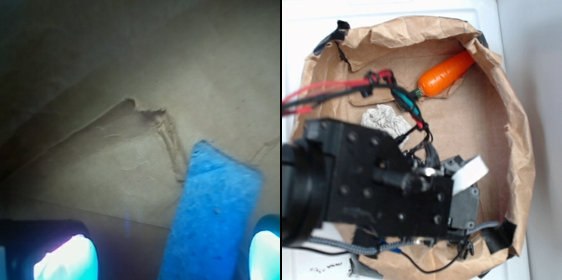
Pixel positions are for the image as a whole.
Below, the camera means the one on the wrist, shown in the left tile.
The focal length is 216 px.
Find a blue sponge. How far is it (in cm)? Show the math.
Position in the image: (209, 228)
Endpoints: (172, 224), (240, 243)
Size in pixels = √((240 - 172)² + (243 - 224)²) = 71 px
Actual size ≈ 2.4 cm
Depth = focal length × actual size / size in pixels = 216 × 2.4 / 71 = 7.3 cm
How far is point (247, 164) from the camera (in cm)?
10.2
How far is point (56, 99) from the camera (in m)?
0.099
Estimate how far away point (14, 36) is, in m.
0.073
